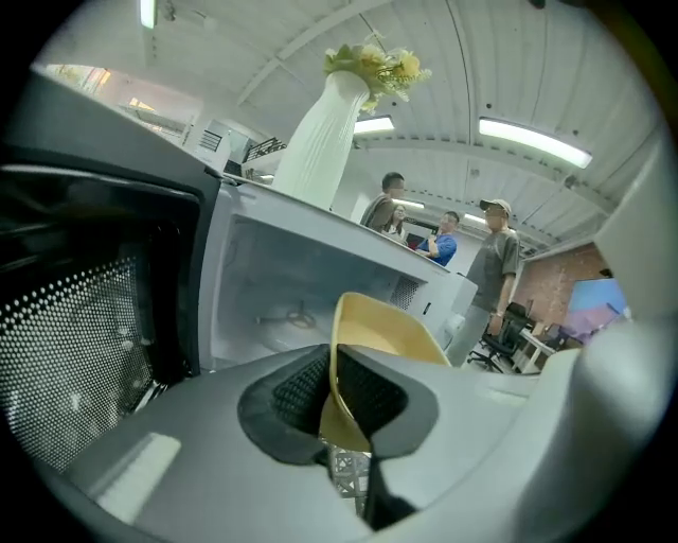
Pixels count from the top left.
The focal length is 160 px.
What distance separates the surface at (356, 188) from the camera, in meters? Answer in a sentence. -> Measured from the camera, the surface at (356, 188) is 3.85 m away.
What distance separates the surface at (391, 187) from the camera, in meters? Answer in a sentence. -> Measured from the camera, the surface at (391, 187) is 1.17 m away.
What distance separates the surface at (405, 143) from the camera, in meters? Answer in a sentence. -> Measured from the camera, the surface at (405, 143) is 2.07 m away.
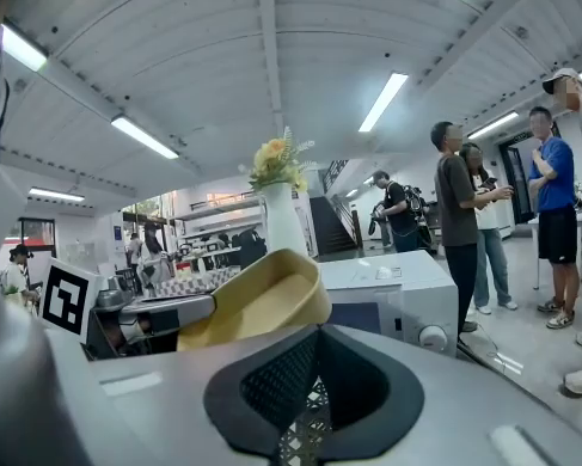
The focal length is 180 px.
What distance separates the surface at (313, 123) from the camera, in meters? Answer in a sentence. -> Measured from the camera, the surface at (313, 123) is 2.81 m away.
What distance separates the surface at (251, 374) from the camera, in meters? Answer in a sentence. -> Measured from the camera, the surface at (251, 374) is 0.06 m away.
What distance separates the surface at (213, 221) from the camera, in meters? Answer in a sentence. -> Measured from the camera, the surface at (213, 221) is 4.09 m away.
